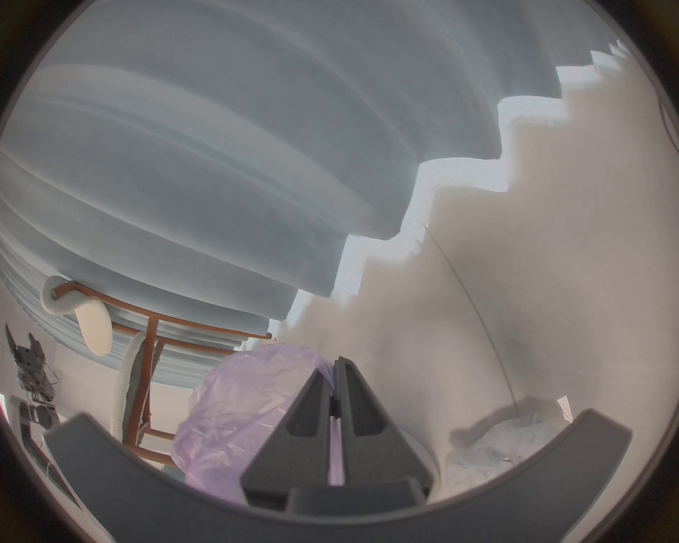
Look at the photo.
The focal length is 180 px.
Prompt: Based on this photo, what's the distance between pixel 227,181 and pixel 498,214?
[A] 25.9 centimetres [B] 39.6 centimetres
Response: [B] 39.6 centimetres

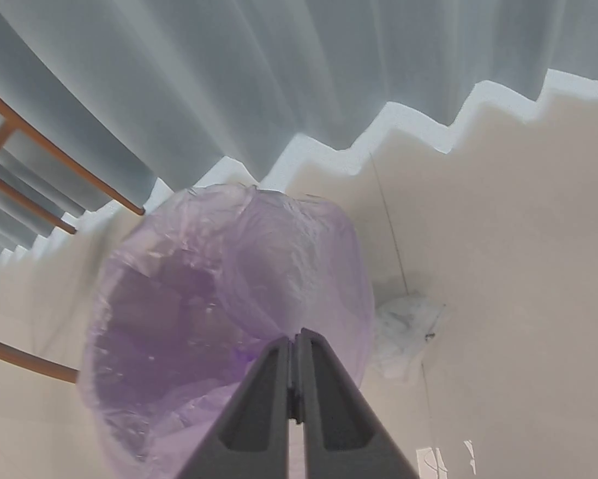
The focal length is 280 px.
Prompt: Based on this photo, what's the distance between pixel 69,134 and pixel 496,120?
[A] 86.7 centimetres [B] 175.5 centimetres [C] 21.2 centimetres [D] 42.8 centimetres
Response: [A] 86.7 centimetres

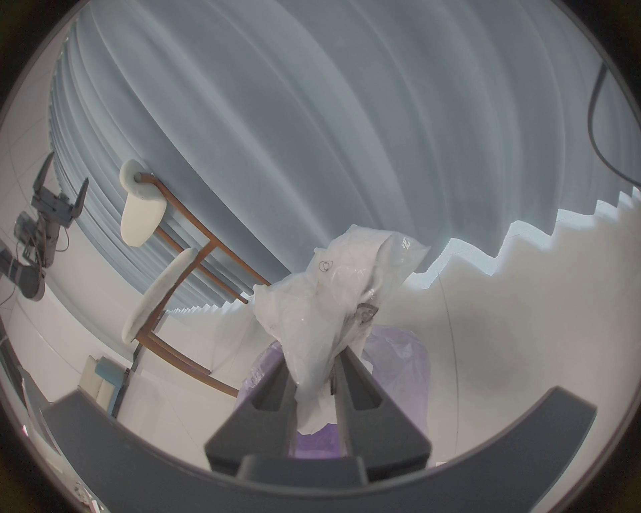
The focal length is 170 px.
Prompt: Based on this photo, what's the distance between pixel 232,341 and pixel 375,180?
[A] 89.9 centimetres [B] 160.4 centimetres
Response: [A] 89.9 centimetres

